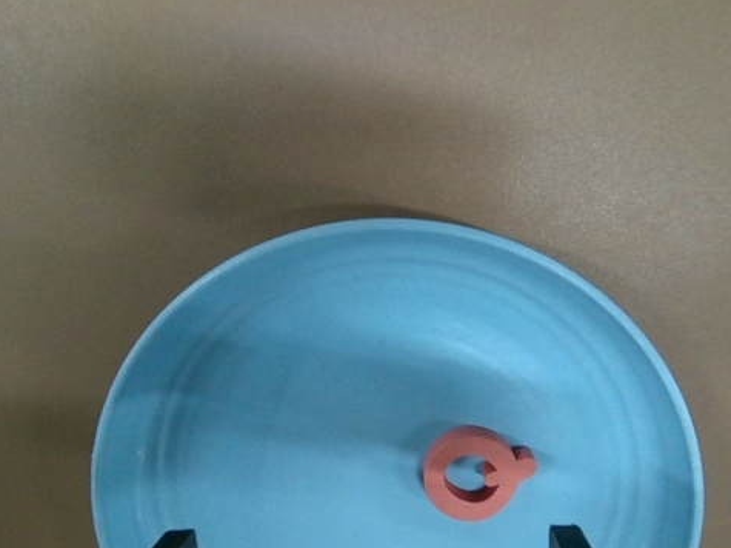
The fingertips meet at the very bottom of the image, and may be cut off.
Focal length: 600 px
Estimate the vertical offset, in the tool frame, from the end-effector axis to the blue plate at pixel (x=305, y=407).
Move the gripper 25 mm up.
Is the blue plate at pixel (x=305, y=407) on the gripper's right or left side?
That's left.
